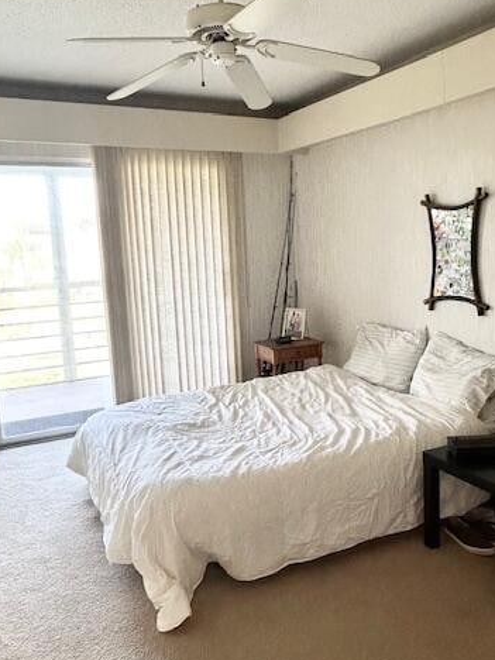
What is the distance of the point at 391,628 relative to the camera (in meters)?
2.18

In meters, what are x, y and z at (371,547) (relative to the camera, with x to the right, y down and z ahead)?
(0.61, 1.08, 2.76)

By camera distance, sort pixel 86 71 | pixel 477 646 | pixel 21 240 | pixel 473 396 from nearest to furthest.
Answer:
pixel 477 646, pixel 473 396, pixel 86 71, pixel 21 240

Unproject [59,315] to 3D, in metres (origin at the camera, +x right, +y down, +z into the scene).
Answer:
(-1.63, -0.13, 5.07)

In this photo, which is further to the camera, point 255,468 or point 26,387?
point 26,387

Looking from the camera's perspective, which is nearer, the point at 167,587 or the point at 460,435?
the point at 167,587

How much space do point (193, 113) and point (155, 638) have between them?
3.66 metres

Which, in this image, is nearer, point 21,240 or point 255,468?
point 255,468

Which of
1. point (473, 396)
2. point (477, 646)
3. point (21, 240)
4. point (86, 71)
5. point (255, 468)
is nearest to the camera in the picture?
point (477, 646)

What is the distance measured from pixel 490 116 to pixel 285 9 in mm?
1784

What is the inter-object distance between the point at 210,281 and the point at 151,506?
277cm

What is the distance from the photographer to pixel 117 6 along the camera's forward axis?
2740mm

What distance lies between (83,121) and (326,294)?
2295mm

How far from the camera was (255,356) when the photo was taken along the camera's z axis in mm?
5058

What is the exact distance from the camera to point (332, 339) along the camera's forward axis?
4862 millimetres

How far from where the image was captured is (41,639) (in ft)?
7.49

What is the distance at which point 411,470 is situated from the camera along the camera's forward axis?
9.03 feet

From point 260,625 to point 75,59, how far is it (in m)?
3.30

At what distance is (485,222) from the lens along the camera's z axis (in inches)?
127

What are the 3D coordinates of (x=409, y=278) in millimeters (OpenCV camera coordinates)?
(1129, -357, 3908)

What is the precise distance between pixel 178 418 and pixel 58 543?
0.89 meters

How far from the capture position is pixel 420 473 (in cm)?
279

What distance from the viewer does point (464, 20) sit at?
3.06m
